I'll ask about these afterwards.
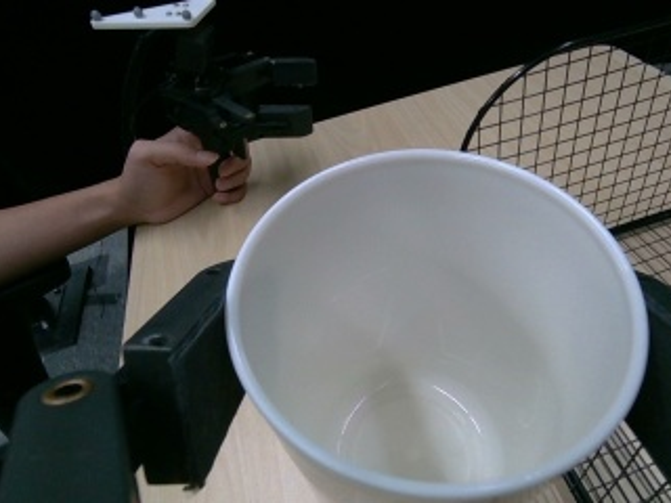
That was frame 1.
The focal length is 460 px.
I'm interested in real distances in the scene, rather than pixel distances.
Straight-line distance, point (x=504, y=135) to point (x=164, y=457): 464 mm.
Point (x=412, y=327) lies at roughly 118 mm from the camera.
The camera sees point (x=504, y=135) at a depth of 459 mm.
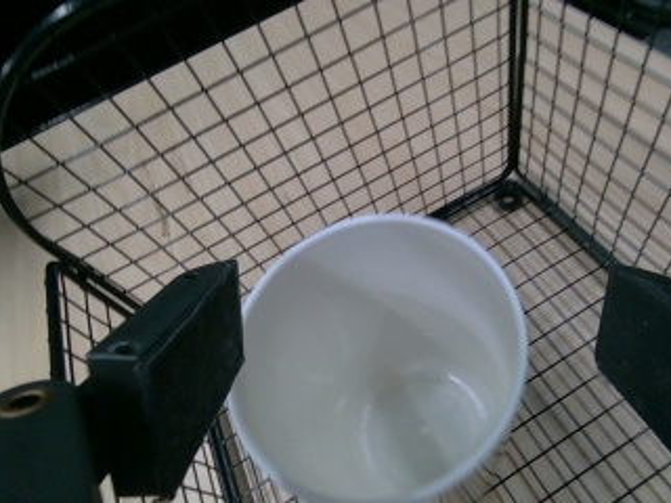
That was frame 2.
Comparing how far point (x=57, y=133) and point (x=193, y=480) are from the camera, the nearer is point (x=193, y=480).
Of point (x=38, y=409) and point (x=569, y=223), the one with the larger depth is point (x=569, y=223).
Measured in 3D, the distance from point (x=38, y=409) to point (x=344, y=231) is 92 mm.
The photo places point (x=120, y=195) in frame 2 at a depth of 349 mm.
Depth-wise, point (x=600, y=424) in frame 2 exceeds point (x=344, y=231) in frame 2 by 48 mm.
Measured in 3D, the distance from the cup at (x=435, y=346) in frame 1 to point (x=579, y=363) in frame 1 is 46 mm.
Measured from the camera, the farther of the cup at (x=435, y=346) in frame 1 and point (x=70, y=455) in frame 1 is the cup at (x=435, y=346) in frame 1.
